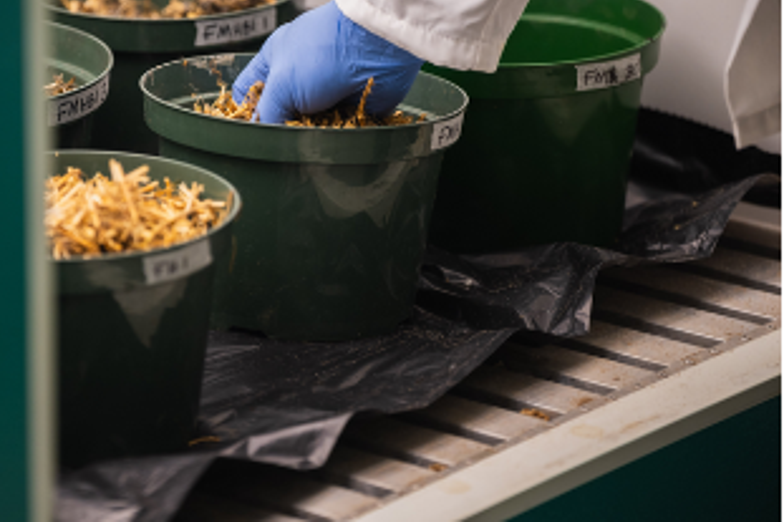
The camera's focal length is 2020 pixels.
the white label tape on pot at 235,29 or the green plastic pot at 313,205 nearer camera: the green plastic pot
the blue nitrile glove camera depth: 4.5 feet
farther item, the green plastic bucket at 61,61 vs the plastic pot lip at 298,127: the green plastic bucket
